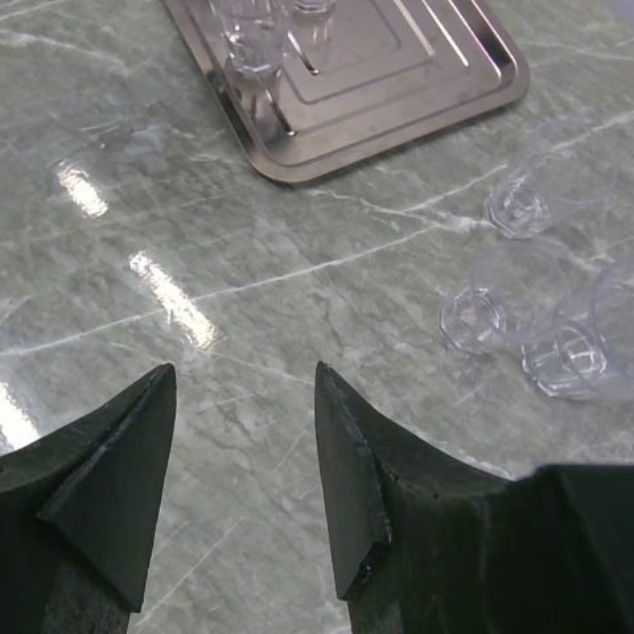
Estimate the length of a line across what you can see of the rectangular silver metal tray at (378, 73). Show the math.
Actual size: about 25.7 cm
Opposite edges: (214, 91), (525, 91)
Apparent size = 525 - 214 = 311 px
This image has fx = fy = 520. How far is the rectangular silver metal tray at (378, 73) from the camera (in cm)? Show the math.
Depth = focal length * actual size / apparent size = 520 * 25.7 / 311 = 43.0 cm
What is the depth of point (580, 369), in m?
0.373
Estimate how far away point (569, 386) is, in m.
0.369
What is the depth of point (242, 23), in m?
0.437
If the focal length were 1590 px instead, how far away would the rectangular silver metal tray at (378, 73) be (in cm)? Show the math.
Depth = focal length * actual size / apparent size = 1590 * 25.7 / 311 = 131.4 cm
